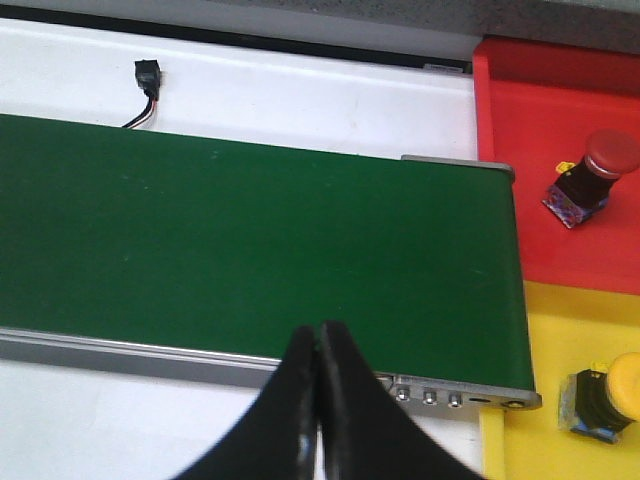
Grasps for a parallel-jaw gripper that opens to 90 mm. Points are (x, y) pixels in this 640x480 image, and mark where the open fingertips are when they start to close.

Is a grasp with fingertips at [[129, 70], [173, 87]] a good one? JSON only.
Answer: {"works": true}

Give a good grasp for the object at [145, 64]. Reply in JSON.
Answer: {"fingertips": [[127, 89], [173, 83]]}

